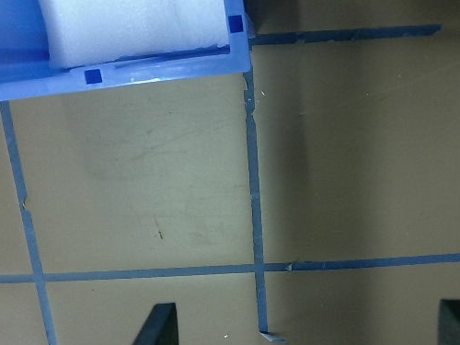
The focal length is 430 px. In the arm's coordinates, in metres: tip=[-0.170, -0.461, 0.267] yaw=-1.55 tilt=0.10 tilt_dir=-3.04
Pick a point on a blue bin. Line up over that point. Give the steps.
Blue bin: pixel (12, 70)
Going straight down, the gripper lands at: (282, 157)
Error right in the picture: about -0.211 m
Error up in the picture: about 0.091 m
Picture right, in the arm's axes = (cos(yaw), sin(yaw)) = (cos(-1.55), sin(-1.55)) = (0.021, -1.000)
Picture up, in the arm's axes = (-sin(yaw), cos(yaw)) = (1.000, 0.021)
Move = error right * picture right + error up * picture up = -0.211 * (0.021, -1.000) + 0.091 * (1.000, 0.021) = (0.087, 0.213) m
Target = tip + move = (-0.170, -0.461) + (0.087, 0.213) = (-0.083, -0.248) m
Distance to move = sqrt(0.087^2 + 0.213^2) = 0.230 m
Lined up already (within 0.02 m)? 0.230 >= 0.02, so no
